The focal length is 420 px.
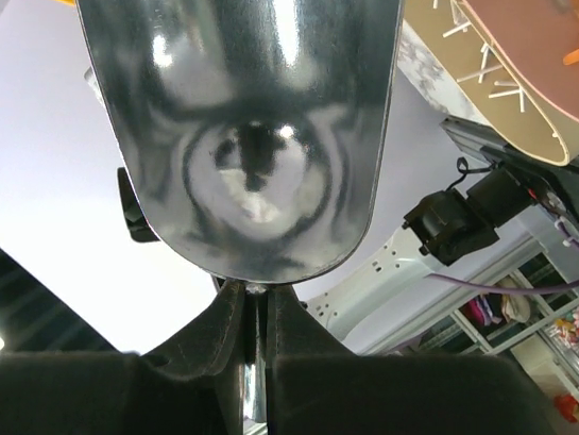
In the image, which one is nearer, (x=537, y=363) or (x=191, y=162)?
(x=191, y=162)

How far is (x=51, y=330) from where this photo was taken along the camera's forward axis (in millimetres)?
2291

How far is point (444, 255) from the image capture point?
53.6cm

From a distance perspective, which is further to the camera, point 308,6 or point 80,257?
point 80,257

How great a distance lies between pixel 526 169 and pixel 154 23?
498mm

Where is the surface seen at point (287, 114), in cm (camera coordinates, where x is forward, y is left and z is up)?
(8.6, 0.0, 2.1)

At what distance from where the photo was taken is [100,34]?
3.12 inches

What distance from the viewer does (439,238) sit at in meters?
0.524

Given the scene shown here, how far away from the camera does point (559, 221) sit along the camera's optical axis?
56.5 centimetres

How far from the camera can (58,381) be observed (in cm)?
3.2

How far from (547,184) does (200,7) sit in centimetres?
46.6

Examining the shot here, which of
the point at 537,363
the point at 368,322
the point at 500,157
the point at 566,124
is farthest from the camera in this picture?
the point at 537,363

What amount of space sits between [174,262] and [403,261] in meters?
0.538

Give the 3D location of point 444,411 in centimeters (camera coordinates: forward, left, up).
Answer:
(3.2, -1.2, -1.5)

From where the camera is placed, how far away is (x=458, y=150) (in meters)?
0.814

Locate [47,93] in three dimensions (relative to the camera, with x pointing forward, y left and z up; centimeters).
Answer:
(80.0, 47.5, 24.4)

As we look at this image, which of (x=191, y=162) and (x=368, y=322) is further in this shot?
(x=368, y=322)

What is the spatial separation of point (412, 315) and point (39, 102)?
0.875 m

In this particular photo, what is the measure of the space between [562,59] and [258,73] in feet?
0.521

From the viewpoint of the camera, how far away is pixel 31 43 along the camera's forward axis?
77.1 centimetres

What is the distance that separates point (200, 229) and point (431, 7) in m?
0.245

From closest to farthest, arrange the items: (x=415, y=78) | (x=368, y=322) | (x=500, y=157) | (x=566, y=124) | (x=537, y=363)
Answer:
(x=566, y=124) → (x=500, y=157) → (x=415, y=78) → (x=368, y=322) → (x=537, y=363)

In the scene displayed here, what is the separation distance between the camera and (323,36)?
79 millimetres
